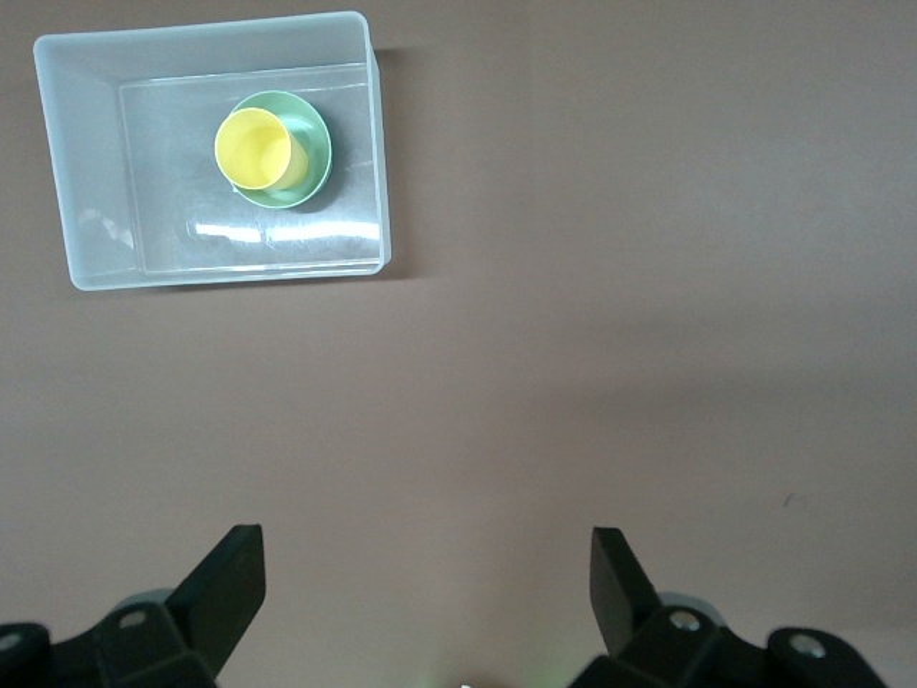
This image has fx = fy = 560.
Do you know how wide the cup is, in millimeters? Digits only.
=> 84
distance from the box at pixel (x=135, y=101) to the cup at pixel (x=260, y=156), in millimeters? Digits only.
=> 193
